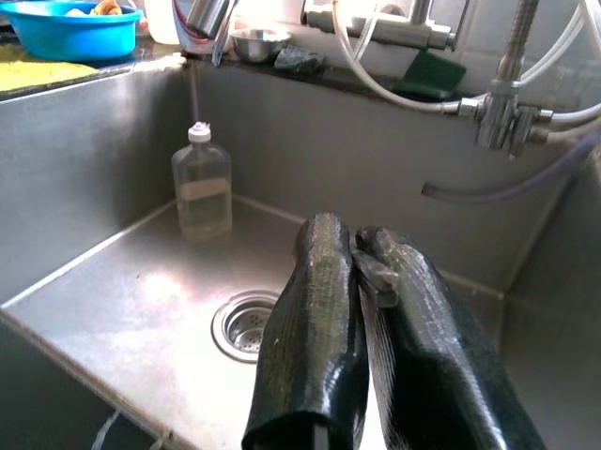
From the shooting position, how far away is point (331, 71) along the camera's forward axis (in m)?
0.49

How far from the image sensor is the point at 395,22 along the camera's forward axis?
0.43 metres

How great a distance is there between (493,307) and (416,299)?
0.48 meters

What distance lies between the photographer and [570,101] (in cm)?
40.0

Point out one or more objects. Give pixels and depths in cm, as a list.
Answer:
- drain (242, 324): 46.2 cm

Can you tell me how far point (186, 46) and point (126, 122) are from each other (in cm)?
14.8

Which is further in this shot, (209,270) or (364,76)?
(209,270)

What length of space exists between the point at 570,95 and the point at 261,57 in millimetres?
371

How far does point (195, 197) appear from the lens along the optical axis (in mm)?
530

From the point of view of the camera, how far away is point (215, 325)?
0.45 meters

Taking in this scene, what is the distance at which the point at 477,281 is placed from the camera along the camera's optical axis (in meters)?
0.51

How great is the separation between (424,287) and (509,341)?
38.9 centimetres

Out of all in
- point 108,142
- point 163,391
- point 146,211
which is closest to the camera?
point 163,391

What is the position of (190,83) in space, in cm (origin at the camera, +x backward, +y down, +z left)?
(-57.5, -20.9, 17.2)

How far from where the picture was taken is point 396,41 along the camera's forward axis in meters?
0.44

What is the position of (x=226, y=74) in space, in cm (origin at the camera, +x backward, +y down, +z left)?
(-55.1, -21.4, 11.1)

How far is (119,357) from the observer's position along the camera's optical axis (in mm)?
407
